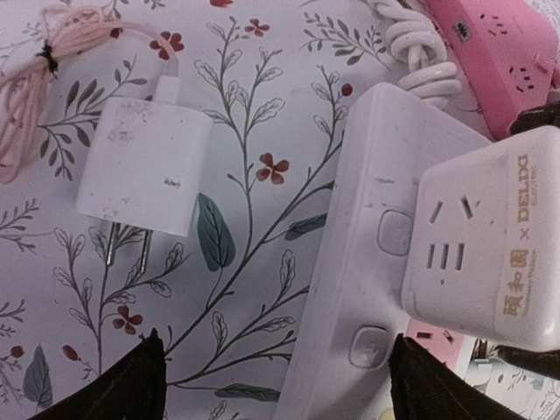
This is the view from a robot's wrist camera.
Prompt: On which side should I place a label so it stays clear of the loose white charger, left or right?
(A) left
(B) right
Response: B

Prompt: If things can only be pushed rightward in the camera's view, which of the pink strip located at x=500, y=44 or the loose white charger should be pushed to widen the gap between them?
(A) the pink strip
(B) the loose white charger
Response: A

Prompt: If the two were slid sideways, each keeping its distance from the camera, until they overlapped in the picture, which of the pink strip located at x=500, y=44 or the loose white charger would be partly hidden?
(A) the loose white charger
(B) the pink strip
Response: B

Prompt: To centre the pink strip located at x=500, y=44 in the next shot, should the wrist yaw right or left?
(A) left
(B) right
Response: B

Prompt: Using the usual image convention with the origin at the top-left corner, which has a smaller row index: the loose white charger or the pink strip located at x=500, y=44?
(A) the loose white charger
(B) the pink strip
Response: B

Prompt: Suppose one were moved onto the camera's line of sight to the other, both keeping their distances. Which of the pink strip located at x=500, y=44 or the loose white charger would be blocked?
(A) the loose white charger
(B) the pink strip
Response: B

